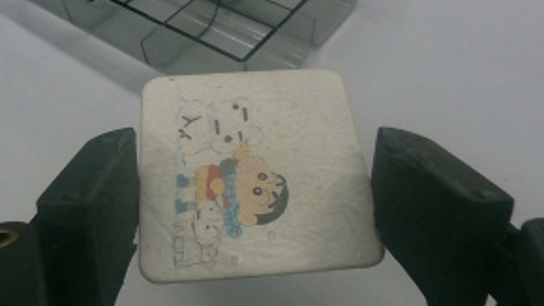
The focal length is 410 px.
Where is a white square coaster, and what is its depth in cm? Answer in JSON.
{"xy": [256, 209], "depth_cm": 8.9}
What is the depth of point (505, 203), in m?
0.067
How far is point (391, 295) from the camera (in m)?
0.151
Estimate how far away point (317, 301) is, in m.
0.150
